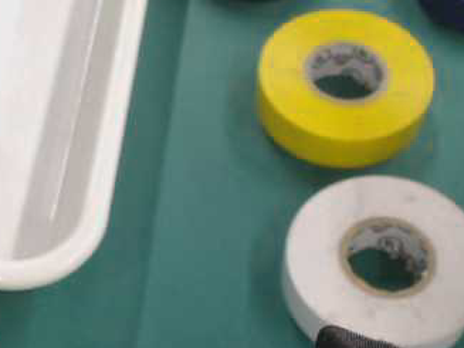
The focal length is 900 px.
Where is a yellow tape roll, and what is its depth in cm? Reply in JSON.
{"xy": [322, 49], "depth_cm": 39.7}
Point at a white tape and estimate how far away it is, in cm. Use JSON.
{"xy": [398, 218], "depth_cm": 35.3}
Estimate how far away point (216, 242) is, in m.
0.371
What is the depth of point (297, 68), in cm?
39.2
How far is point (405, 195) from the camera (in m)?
0.358
